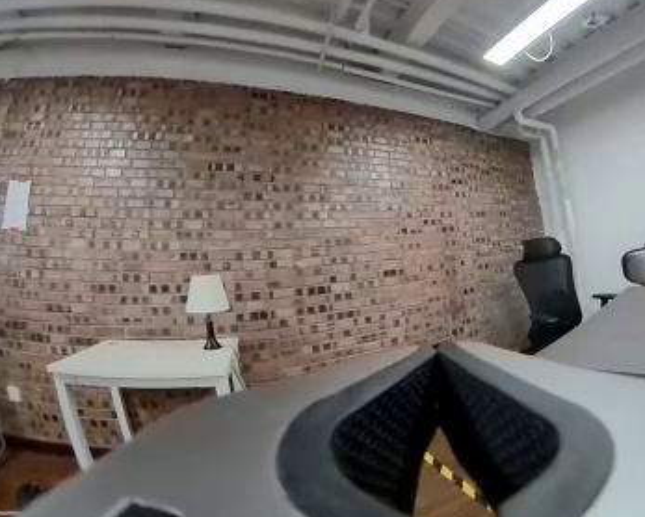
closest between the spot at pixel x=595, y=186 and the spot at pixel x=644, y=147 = The spot at pixel x=644, y=147.
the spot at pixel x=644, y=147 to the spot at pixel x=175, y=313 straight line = 11.5 ft.
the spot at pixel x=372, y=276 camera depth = 6.2 ft.
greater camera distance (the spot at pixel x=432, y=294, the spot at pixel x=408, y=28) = The spot at pixel x=432, y=294.
